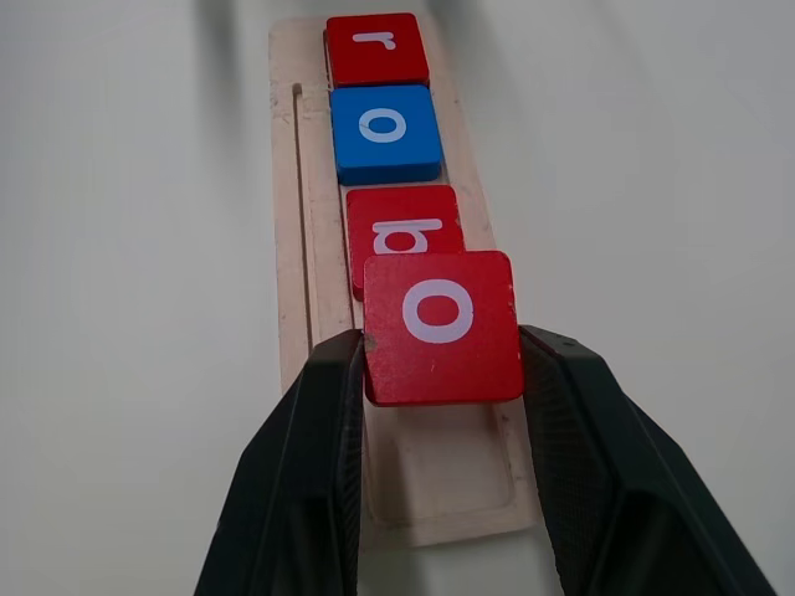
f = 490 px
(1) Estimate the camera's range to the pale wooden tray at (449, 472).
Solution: 10.8 cm
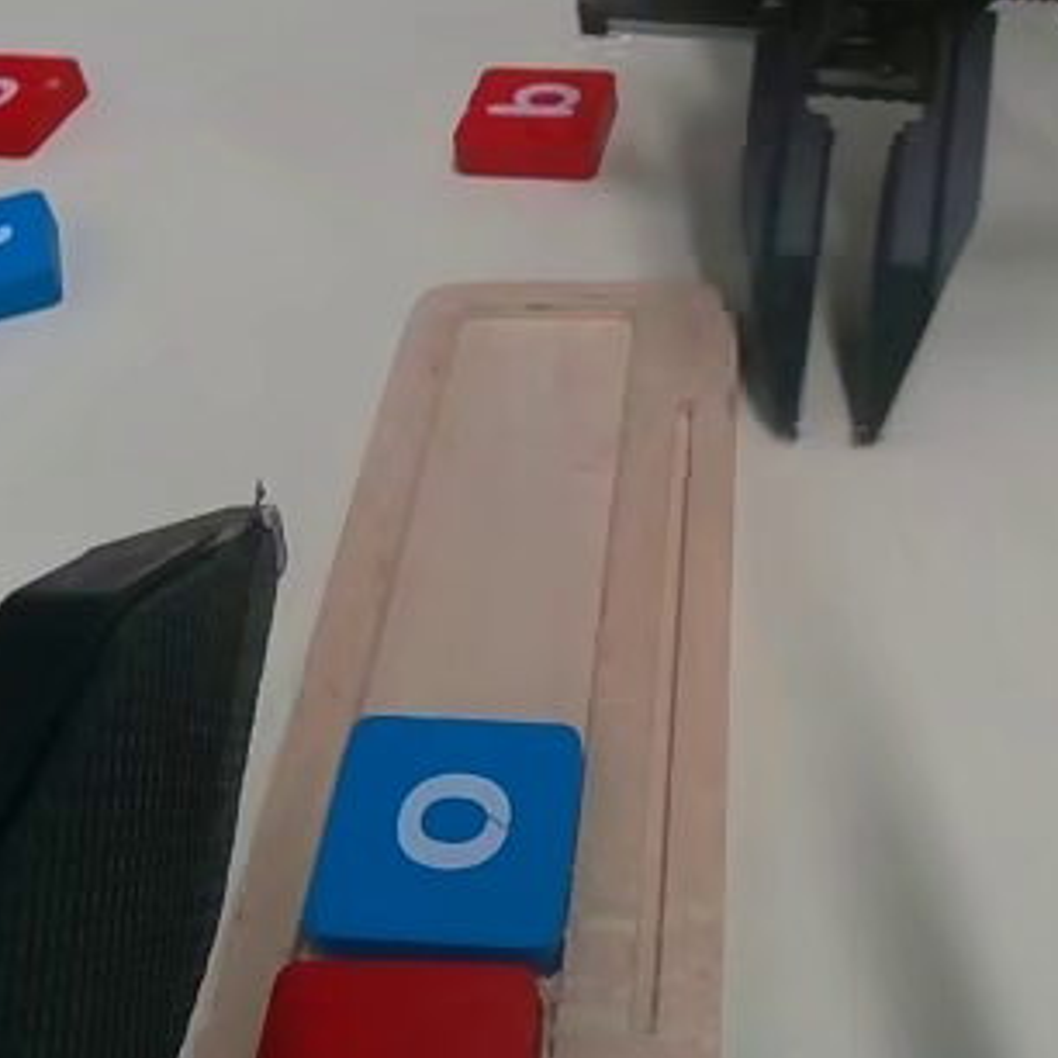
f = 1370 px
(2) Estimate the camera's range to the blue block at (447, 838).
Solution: 15.8 cm
